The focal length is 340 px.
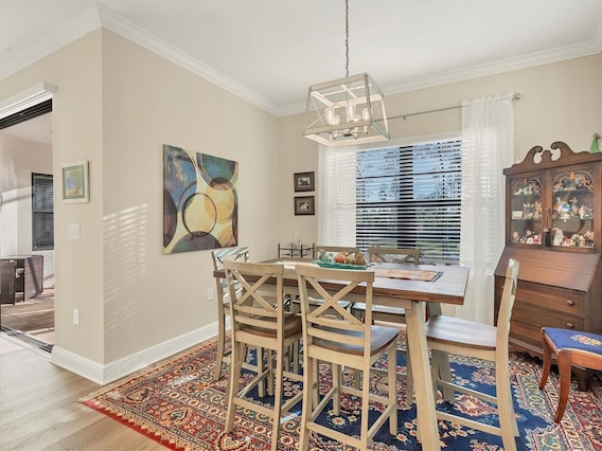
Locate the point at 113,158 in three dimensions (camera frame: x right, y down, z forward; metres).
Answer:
(-1.46, -0.52, 2.67)

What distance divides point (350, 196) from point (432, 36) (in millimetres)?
1883

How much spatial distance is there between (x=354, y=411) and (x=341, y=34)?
2.86m

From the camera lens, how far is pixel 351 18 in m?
2.63

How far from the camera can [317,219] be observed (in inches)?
174

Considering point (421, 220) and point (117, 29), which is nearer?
point (117, 29)

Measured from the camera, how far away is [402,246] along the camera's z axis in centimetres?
398

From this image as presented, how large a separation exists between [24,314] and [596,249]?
6142 mm

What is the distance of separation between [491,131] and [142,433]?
380cm

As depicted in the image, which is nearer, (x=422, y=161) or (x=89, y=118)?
(x=89, y=118)

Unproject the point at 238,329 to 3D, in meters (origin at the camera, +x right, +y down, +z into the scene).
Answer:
(-0.37, 0.63, 2.05)

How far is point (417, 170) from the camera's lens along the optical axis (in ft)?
12.8

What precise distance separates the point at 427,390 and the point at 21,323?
4.59m

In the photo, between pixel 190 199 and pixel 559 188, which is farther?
pixel 190 199

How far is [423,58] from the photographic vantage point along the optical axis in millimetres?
3305

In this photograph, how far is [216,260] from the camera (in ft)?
9.67

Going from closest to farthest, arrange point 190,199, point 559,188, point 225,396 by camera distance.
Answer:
1. point 225,396
2. point 559,188
3. point 190,199

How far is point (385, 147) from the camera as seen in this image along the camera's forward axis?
13.3ft

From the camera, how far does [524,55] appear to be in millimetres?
3236

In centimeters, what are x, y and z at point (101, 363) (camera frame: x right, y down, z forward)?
(-152, 105, 261)

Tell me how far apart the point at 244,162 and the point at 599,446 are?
377cm

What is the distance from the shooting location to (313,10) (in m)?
2.54

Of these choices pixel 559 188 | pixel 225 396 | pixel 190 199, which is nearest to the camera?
pixel 225 396
